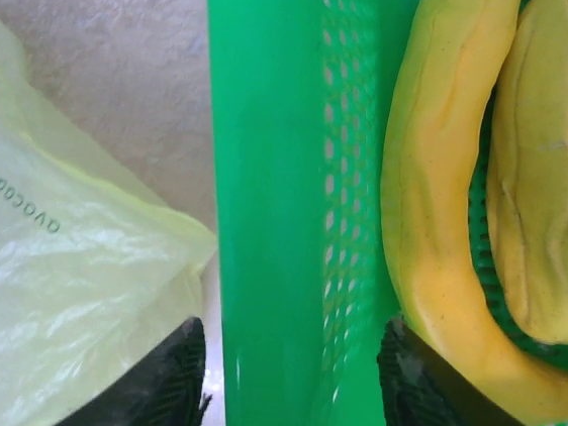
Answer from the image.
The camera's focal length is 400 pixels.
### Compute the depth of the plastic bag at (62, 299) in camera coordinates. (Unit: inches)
roughly 4.8 in

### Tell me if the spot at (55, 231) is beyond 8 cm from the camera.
yes

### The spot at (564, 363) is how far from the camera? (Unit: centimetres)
roughly 14.5 cm

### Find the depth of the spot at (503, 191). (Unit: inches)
roughly 5.0 in

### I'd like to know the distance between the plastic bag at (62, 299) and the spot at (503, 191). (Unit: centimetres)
roughly 14.3 cm

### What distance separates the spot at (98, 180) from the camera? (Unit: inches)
roughly 4.9 in

